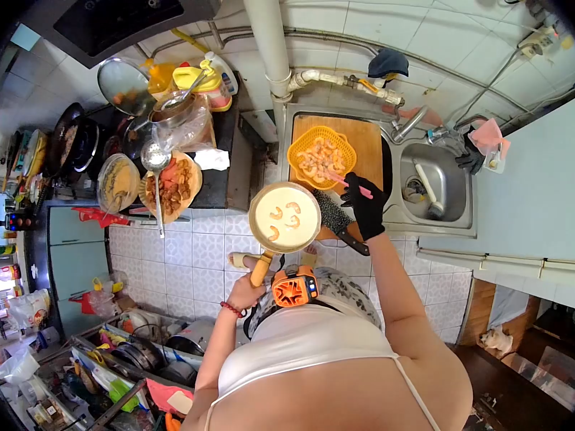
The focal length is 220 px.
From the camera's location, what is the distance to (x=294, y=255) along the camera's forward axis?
4.615 ft

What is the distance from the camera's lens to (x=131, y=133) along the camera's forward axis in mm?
694

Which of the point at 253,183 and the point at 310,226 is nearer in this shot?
the point at 310,226

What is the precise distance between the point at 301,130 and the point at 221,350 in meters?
0.638

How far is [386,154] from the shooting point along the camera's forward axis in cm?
67.0

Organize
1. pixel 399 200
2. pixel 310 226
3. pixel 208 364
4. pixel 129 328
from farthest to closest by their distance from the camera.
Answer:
pixel 129 328 → pixel 399 200 → pixel 310 226 → pixel 208 364

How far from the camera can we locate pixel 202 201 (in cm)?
69.0

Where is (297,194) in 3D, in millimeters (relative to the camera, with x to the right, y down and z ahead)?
(26, -57, 597)

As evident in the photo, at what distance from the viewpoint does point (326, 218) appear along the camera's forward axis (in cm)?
61.9

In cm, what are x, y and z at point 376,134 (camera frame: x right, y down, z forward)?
(28.6, -26.4, 64.4)

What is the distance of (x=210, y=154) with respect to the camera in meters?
0.671

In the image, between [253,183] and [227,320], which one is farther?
[253,183]

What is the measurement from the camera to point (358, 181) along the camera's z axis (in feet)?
1.415

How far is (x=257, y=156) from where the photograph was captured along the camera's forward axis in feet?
4.326

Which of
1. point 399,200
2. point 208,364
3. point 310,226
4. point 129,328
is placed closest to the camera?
point 208,364

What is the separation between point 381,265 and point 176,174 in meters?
0.662

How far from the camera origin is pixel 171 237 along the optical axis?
57.33 inches

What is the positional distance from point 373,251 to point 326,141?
356 millimetres

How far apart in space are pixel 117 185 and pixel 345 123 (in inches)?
34.60

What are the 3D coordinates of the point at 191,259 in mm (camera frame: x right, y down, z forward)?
(-672, 305, 1423)

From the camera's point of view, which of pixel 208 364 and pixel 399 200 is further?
pixel 399 200

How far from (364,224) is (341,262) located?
3.240 feet

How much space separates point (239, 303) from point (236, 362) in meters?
0.197
